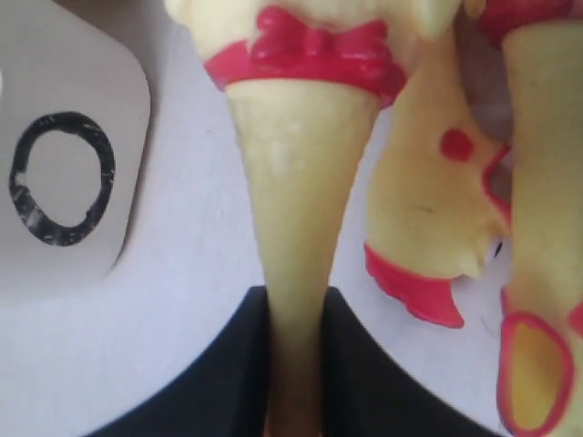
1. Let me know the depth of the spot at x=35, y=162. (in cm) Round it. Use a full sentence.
From where the picture was taken, the spot at x=35, y=162 is about 20 cm away.
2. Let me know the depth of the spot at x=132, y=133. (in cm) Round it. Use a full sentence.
From where the picture was taken, the spot at x=132, y=133 is about 25 cm away.
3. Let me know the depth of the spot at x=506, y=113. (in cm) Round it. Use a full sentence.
From where the picture was taken, the spot at x=506, y=113 is about 18 cm away.
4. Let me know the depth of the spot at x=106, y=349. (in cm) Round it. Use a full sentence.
From where the picture was taken, the spot at x=106, y=349 is about 27 cm away.
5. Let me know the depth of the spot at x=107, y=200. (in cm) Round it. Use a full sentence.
From where the picture was taken, the spot at x=107, y=200 is about 24 cm away.
